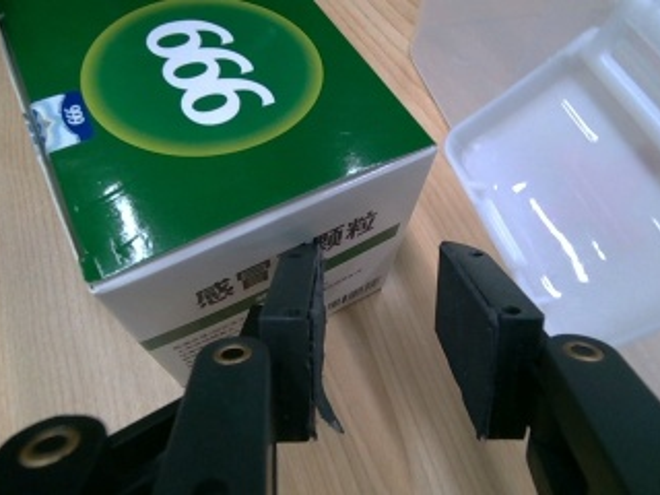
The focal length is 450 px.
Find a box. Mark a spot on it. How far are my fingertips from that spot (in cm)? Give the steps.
Where the fingertips would meet: pixel (379, 273), depth ≈ 11.2 cm
Box: pixel (234, 147), depth ≈ 9.4 cm
Ahead = object depth − fingertip depth = 9.4 − 11.2 = -1.8 cm
Right of the fingertips ≈ -3.2 cm
Down from the fingertips ≈ -2.8 cm
Total distance = √(ahead² + right² + down²) = √((-1.8)² + (-3.2)² + (-2.8)²) = 4.6 cm
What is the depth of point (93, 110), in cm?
9.5
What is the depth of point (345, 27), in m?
0.236
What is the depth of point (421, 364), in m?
0.153
